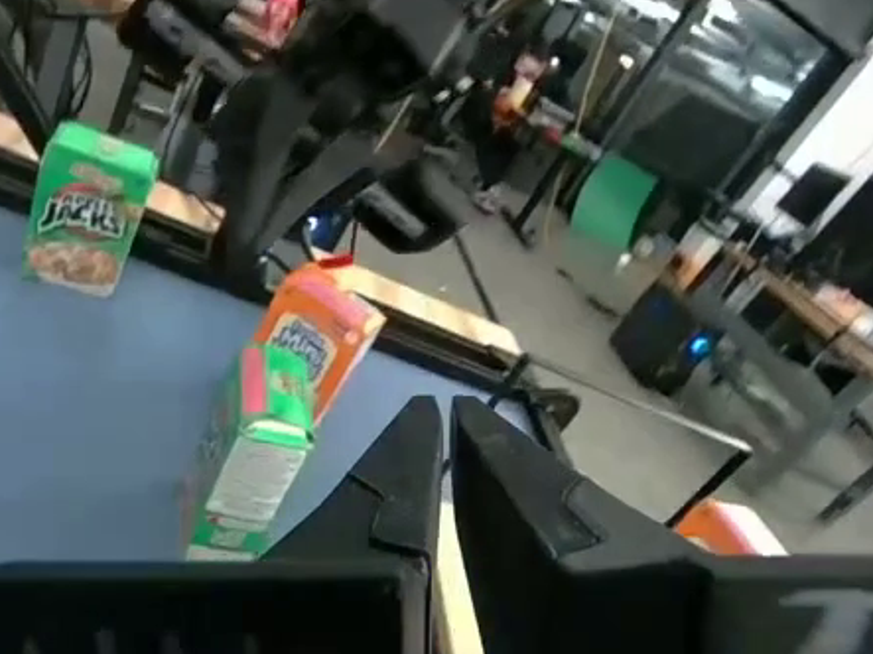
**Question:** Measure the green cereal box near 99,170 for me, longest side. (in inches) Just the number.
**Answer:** 5.0

